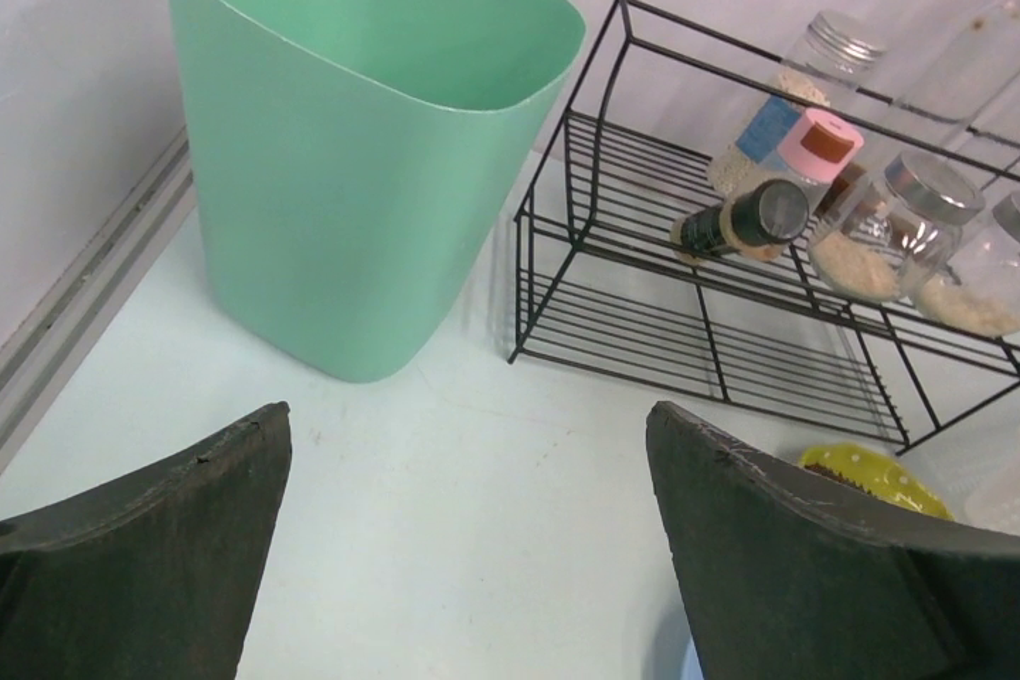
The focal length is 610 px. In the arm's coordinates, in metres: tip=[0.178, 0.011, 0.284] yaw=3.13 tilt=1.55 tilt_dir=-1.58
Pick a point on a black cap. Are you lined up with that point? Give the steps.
Black cap: pixel (772, 208)
Spot straight below the gripper: (340, 662)
Gap right in the image: about 0.206 m
Gap up in the image: about 0.218 m
Image right, in the arm's axes = (cos(yaw), sin(yaw)) = (cos(3.13), sin(3.13)) = (-1.000, 0.012)
Image up, in the arm's axes = (-sin(yaw), cos(yaw)) = (-0.012, -1.000)
Move = gap right * image right + gap up * image up = 0.206 * (-1.000, 0.012) + 0.218 * (-0.012, -1.000) = (-0.209, -0.216) m
Target = tip + move = (0.178, 0.011) + (-0.209, -0.216) = (-0.031, -0.205) m
Distance to move = sqrt((-0.209)^2 + (-0.216)^2) = 0.301 m
Lined up (within 0.02 m)? 0.301 >= 0.02, so no
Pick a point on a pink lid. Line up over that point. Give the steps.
Pink lid: pixel (822, 142)
Spot straight below the gripper: (340, 662)
Gap right in the image: about 0.266 m
Gap up in the image: about 0.296 m
Image right, in the arm's axes = (cos(yaw), sin(yaw)) = (cos(3.13), sin(3.13)) = (-1.000, 0.012)
Image up, in the arm's axes = (-sin(yaw), cos(yaw)) = (-0.012, -1.000)
Move = gap right * image right + gap up * image up = 0.266 * (-1.000, 0.012) + 0.296 * (-0.012, -1.000) = (-0.270, -0.293) m
Target = tip + move = (0.178, 0.011) + (-0.270, -0.293) = (-0.092, -0.282) m
Distance to move = sqrt((-0.270)^2 + (-0.293)^2) = 0.398 m
Lined up before the move (within 0.02 m)? 0.398 >= 0.02, so no
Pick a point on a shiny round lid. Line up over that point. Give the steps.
Shiny round lid: pixel (927, 183)
Spot straight below the gripper: (340, 662)
Gap right in the image: about 0.348 m
Gap up in the image: about 0.280 m
Image right, in the arm's axes = (cos(yaw), sin(yaw)) = (cos(3.13), sin(3.13)) = (-1.000, 0.012)
Image up, in the arm's axes = (-sin(yaw), cos(yaw)) = (-0.012, -1.000)
Move = gap right * image right + gap up * image up = 0.348 * (-1.000, 0.012) + 0.280 * (-0.012, -1.000) = (-0.351, -0.276) m
Target = tip + move = (0.178, 0.011) + (-0.351, -0.276) = (-0.173, -0.265) m
Distance to move = sqrt((-0.351)^2 + (-0.276)^2) = 0.447 m
Lined up before the move (within 0.02 m)? 0.447 >= 0.02, so no
